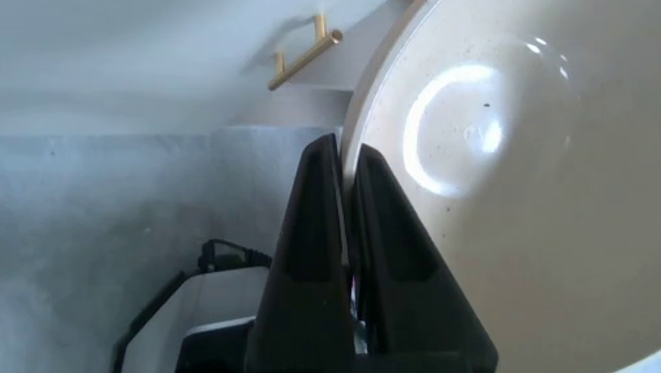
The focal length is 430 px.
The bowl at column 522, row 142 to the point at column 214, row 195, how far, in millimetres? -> 891 millimetres
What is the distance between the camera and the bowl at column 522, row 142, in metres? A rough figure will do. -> 0.17 metres
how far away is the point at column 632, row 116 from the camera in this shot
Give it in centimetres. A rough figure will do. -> 16 centimetres
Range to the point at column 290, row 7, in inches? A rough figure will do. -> 12 inches
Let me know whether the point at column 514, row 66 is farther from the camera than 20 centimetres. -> no
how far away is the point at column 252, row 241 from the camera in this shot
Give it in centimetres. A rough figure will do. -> 103 centimetres
